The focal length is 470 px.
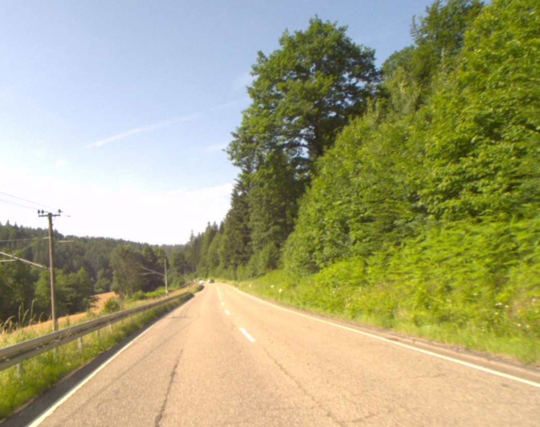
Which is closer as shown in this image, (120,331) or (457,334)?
(457,334)

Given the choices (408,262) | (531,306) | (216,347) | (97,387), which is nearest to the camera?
(97,387)

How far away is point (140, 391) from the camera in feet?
22.9

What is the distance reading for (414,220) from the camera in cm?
1969

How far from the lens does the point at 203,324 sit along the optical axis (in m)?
20.2

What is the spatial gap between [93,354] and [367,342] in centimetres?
778

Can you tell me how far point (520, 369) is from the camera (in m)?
8.50

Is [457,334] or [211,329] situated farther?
[211,329]

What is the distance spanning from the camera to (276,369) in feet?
30.4

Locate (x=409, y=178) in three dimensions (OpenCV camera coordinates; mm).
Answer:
(4808, -1113, 18543)

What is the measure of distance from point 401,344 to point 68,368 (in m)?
8.61

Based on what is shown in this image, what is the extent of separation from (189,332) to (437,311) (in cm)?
855

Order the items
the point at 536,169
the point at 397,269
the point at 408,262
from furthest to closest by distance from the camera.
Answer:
the point at 397,269
the point at 408,262
the point at 536,169

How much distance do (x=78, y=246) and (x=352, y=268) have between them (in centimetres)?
1288

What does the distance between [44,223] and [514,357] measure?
21321 mm

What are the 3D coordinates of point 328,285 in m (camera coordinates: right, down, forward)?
(2.70, 3.71, 23.93)

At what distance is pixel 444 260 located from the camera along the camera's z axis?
14.1 m

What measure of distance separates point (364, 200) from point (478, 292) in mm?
11994

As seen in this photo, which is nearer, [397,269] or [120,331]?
[120,331]

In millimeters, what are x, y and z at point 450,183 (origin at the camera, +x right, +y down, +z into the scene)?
(4711, -698, 14162)

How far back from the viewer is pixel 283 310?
29.1m

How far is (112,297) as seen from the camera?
246 feet

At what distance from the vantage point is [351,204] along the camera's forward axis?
2612 centimetres
